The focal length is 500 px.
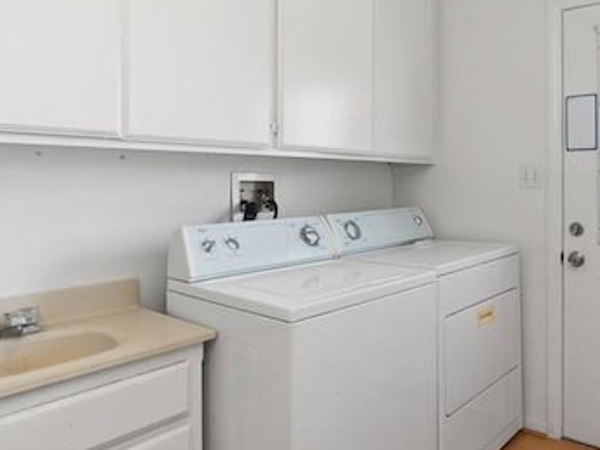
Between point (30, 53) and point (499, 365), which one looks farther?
point (499, 365)

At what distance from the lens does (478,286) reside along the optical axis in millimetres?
2128

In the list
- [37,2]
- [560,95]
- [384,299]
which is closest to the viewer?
[37,2]

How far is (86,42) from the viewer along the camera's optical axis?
1527mm

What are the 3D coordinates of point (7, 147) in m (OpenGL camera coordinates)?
(-0.88, 0.25, -1.74)

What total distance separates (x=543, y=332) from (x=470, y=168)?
36.8 inches

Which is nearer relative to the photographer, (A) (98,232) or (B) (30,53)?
(B) (30,53)

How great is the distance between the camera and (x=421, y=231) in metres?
2.69

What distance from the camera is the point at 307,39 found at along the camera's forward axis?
80.1 inches

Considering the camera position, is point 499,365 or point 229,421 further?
point 499,365

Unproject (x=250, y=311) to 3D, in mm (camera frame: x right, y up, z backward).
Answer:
(-132, -250, -1558)

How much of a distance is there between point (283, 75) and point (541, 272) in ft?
5.17

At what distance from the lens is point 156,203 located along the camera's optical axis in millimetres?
2066

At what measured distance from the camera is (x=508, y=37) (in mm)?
2406

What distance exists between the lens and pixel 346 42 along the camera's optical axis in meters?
2.19

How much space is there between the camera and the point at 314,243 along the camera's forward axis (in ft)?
7.01

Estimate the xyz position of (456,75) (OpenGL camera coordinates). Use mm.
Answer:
(877, 839, -2645)

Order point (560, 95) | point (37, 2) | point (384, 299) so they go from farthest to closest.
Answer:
point (560, 95)
point (384, 299)
point (37, 2)

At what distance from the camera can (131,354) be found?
4.81ft

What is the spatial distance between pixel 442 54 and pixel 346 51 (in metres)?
0.81

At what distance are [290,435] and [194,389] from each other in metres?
0.35

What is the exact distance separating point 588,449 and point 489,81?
1898 mm

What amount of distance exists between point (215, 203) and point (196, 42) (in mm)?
717
